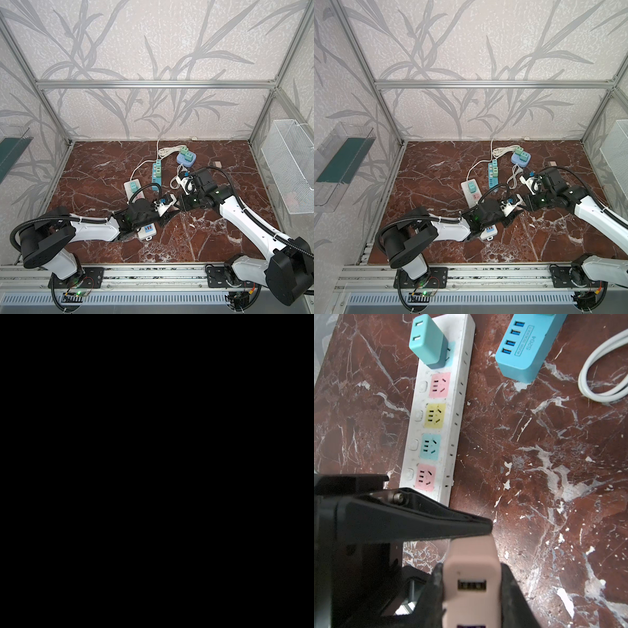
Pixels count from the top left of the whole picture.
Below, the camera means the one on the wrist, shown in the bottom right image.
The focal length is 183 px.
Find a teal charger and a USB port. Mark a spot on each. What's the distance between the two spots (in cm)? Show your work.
Teal charger: at (428, 342), depth: about 22.9 cm
USB port: at (472, 584), depth: about 8.0 cm
Difference across the image: about 20.3 cm
Depth difference = 22.9 - 8.0 = 14.9 cm
Total distance = sqrt(difference across the image^2 + depth difference^2) = sqrt(20.3^2 + 14.9^2) = 25.2 cm
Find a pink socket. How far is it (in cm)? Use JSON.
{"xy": [425, 476], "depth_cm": 26.1}
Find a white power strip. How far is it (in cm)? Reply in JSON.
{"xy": [439, 417], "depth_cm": 26.0}
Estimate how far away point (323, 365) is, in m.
0.491
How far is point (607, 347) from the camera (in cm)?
19.2
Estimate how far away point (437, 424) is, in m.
0.260
